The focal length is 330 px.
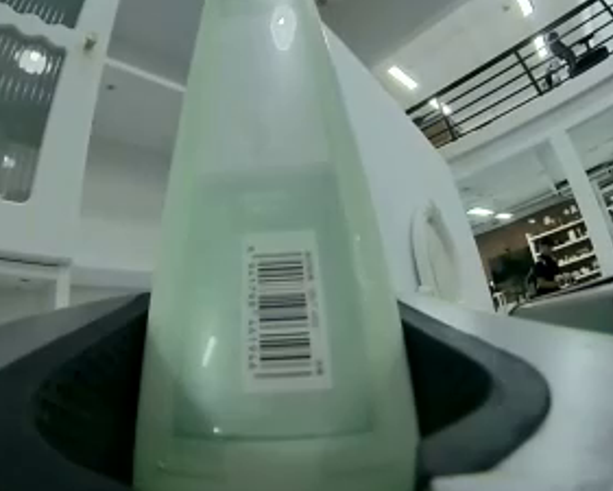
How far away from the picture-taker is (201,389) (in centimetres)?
8.5

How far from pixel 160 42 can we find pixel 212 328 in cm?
89.8

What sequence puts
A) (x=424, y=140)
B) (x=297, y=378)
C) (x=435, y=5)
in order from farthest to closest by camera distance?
(x=435, y=5)
(x=424, y=140)
(x=297, y=378)

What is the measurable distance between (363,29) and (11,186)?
18.846 ft

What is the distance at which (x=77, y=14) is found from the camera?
0.357 meters

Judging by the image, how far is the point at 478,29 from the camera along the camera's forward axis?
462.2 cm

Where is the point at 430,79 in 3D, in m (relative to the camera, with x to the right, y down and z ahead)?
(2.352, -2.853, 5.341)

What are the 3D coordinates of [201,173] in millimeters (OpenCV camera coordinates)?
(-34, -22, 103)

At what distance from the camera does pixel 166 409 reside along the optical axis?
0.085 meters

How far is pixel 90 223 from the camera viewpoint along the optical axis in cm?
57.1

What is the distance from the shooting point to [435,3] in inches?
153.35

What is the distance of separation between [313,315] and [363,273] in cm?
1.8

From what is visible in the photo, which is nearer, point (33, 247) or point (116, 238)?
point (33, 247)

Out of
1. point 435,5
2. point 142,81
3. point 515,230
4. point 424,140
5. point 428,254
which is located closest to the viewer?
point 142,81

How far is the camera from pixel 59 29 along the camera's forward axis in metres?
0.332

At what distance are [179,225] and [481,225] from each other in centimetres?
784.6

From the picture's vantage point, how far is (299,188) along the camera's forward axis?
104mm

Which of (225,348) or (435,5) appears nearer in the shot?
(225,348)

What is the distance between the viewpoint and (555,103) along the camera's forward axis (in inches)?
128.25

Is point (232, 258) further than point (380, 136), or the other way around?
point (380, 136)

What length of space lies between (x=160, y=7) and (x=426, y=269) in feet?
4.887

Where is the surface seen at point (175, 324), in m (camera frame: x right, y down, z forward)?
(-0.035, 0.023, 0.091)
